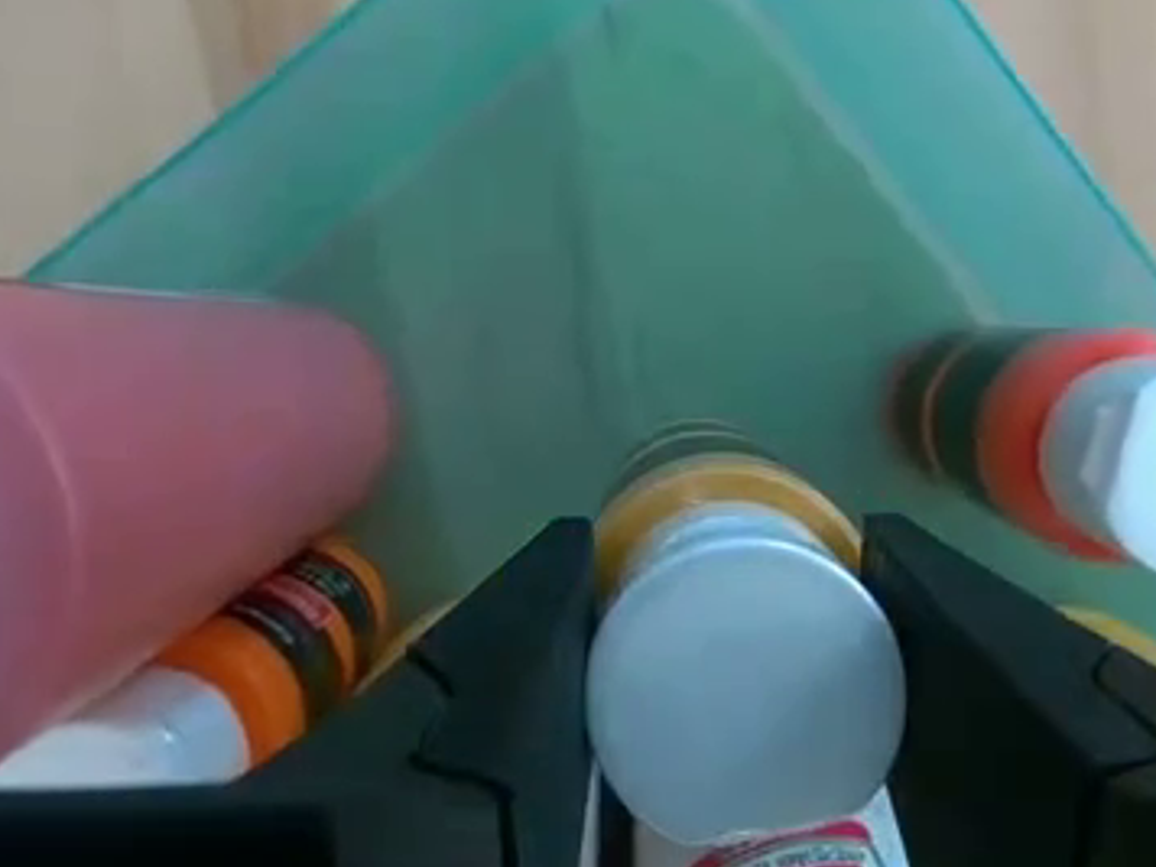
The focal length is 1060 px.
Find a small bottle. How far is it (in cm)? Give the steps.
Position in the image: (741, 657)
Edge pixels: (599, 634), (891, 634)
Apparent span = 891 - 599 = 292 px
Real span ~ 2.4 cm
Depth = focal length * real span / apparent span = 1060 * 2.4 / 292 = 8.7 cm
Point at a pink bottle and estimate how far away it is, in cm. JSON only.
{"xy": [92, 443], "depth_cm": 9.6}
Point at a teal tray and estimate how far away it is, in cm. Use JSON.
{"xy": [657, 160], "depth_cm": 22.2}
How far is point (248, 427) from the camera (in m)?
0.141
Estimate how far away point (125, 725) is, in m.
0.128
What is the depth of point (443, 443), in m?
0.224
